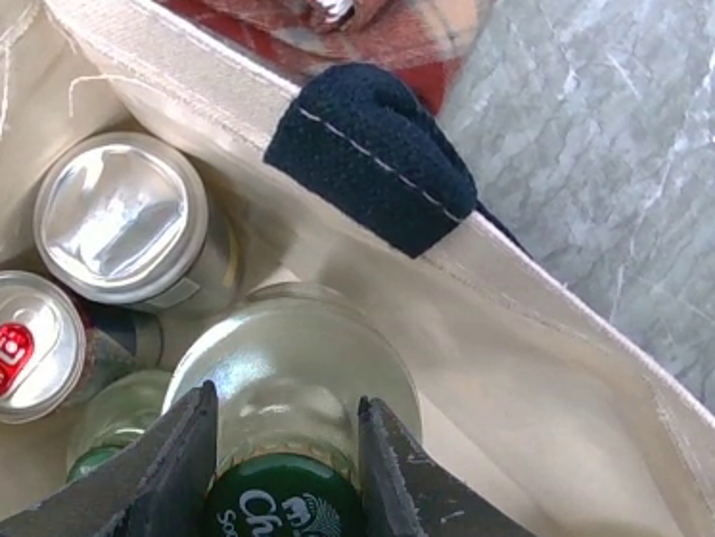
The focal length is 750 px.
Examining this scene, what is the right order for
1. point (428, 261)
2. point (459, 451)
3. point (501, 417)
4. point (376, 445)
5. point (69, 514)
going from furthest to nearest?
point (459, 451) → point (501, 417) → point (428, 261) → point (376, 445) → point (69, 514)

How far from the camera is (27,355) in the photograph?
24.6cm

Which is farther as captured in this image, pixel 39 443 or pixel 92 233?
pixel 39 443

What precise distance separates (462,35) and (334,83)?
0.883ft

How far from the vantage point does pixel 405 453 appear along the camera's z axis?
0.382 feet

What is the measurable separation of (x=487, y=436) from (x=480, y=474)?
0.03 metres

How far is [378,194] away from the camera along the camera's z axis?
137 mm

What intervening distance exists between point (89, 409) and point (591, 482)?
20.4cm

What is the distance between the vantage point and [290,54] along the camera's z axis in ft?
1.22

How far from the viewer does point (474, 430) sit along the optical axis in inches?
14.41

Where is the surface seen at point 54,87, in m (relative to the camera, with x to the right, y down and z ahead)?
(-0.076, -0.045, 0.188)

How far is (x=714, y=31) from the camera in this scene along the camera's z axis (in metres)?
0.41

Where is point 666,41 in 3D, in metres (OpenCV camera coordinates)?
(0.162, -0.119, 0.410)

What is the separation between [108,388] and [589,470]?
0.637 feet

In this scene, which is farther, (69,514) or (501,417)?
(501,417)

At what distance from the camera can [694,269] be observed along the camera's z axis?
40.1 centimetres

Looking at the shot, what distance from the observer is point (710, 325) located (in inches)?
15.70

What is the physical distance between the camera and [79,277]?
0.23 metres

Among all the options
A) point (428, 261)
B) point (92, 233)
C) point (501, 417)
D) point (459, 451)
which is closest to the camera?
point (428, 261)

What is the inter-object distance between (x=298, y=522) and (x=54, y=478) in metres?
0.22

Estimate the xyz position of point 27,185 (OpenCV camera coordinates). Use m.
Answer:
(-0.103, -0.026, 0.231)

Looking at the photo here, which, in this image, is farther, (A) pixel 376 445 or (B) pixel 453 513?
(A) pixel 376 445

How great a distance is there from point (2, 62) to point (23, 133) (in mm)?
44
